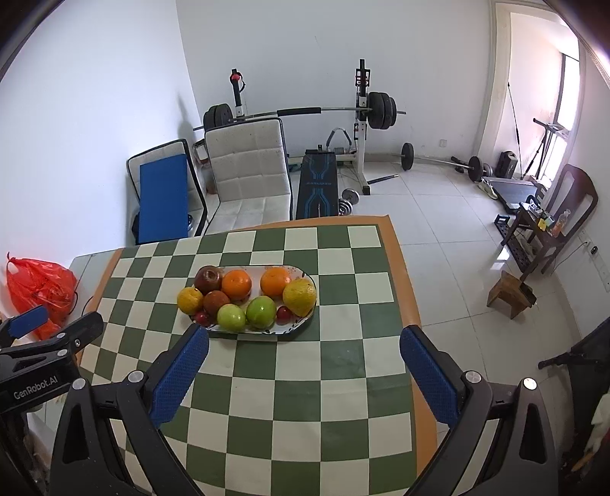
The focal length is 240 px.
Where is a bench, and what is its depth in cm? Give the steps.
Pixel: (318, 183)
Opposite edges: (299, 182), (337, 182)
Size in pixels = 337 − 299 = 38 px
Physical size ≈ 29.9 cm
Depth = focal length × physical size / size in pixels = 240 × 29.9 / 38 = 188.8 cm
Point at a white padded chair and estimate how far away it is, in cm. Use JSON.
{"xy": [248, 172], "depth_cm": 115.4}
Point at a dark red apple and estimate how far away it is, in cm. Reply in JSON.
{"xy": [208, 279], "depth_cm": 45.6}
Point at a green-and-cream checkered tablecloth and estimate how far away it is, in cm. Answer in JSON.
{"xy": [336, 363], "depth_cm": 39.5}
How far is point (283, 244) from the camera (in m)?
0.591
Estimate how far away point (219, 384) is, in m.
0.378
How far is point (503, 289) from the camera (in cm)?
101.3
